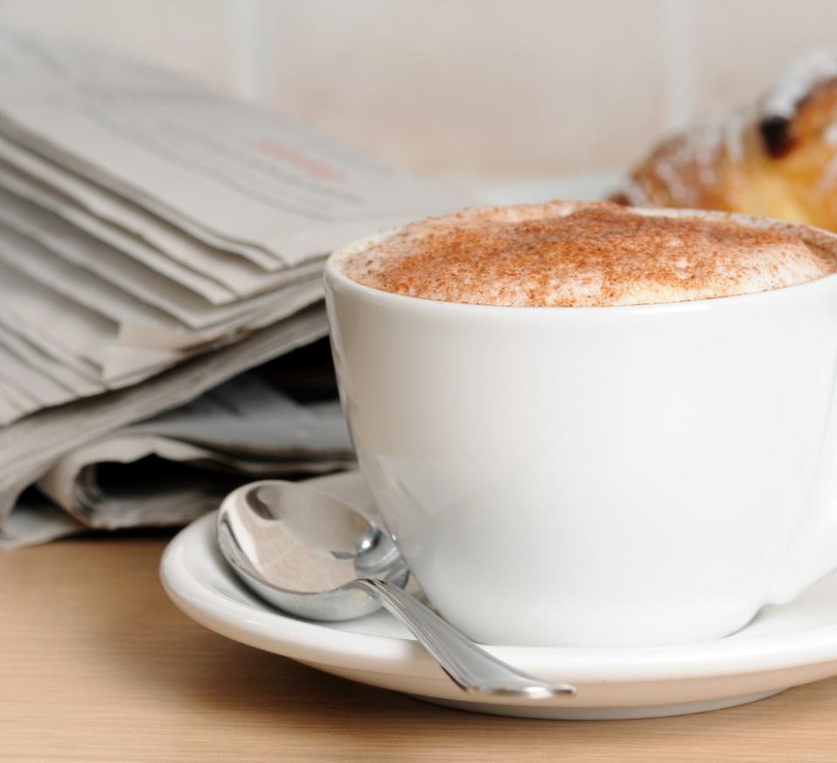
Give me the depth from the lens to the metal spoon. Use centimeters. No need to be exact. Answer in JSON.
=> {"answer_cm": 32}
